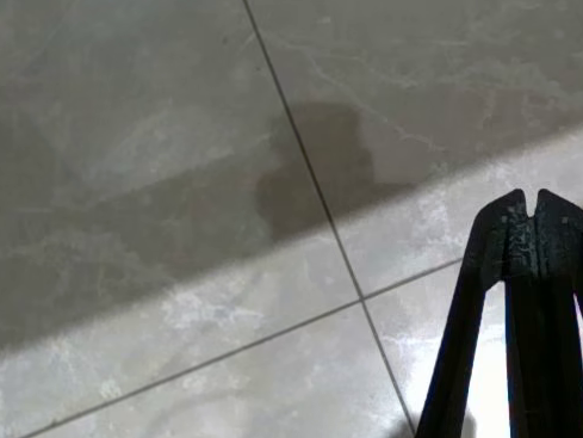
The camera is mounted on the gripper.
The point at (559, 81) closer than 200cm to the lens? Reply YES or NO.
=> YES
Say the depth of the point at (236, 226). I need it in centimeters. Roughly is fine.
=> 76cm, roughly.
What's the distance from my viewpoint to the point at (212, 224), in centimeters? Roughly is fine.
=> 77cm or so.
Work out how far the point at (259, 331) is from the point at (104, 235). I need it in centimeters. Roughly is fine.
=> It's about 18cm.
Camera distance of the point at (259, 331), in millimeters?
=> It's about 722mm away.
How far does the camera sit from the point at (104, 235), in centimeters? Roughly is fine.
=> The camera is 78cm from the point at (104, 235).
